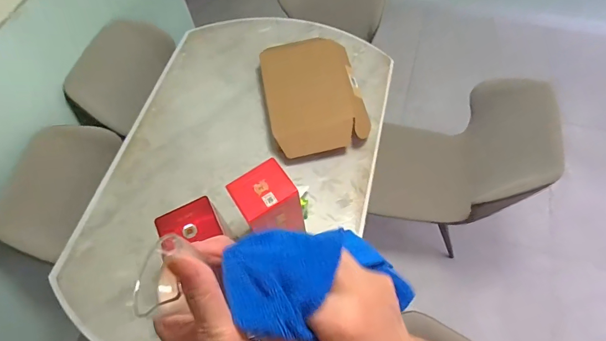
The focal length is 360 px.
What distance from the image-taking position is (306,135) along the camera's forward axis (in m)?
1.09

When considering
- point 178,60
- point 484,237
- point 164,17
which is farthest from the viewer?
point 484,237

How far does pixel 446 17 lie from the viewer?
1966 millimetres

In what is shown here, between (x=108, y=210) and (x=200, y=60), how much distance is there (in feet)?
2.00

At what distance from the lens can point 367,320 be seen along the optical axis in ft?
0.74

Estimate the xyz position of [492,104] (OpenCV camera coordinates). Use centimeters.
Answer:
(58.5, -20.4, 112.4)

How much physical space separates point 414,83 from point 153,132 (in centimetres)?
153.4

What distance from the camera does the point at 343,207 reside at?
1.04m

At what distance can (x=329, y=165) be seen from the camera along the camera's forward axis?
3.547 feet

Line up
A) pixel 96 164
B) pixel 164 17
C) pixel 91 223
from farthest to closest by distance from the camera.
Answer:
pixel 164 17 > pixel 96 164 > pixel 91 223

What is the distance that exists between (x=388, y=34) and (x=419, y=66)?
270 mm

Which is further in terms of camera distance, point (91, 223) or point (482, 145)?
point (482, 145)

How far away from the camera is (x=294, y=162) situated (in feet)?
3.52

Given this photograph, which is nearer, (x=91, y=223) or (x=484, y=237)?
(x=91, y=223)

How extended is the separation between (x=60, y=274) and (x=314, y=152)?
77.2cm

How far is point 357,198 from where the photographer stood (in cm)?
103.8

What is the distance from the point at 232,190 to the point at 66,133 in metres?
0.69

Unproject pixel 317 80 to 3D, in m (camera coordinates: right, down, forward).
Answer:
(0.046, -0.282, 1.140)

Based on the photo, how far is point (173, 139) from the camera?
1.20 metres

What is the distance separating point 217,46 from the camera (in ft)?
4.43

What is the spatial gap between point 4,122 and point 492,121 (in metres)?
1.56

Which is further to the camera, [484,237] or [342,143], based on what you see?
[484,237]

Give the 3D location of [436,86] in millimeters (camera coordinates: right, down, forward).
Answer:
(767, -484, 2088)
